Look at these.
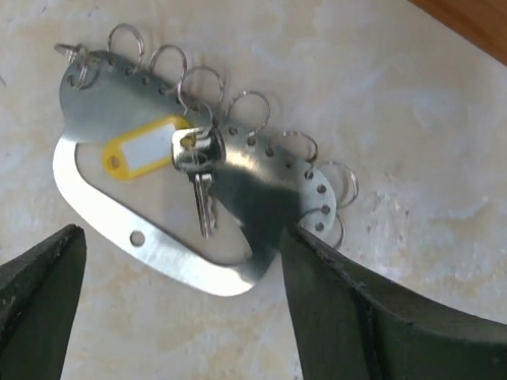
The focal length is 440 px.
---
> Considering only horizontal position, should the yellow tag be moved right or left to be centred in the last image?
Right
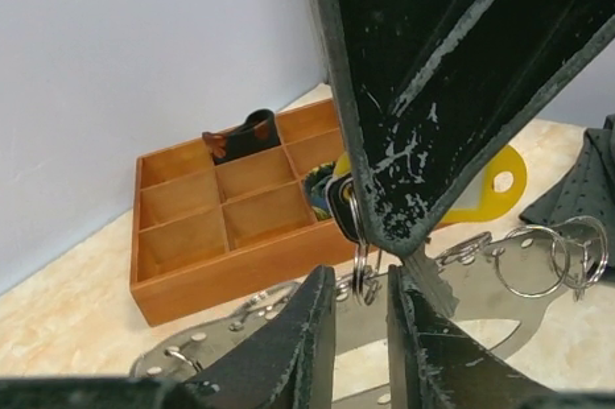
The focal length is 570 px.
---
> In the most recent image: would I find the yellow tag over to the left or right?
Right
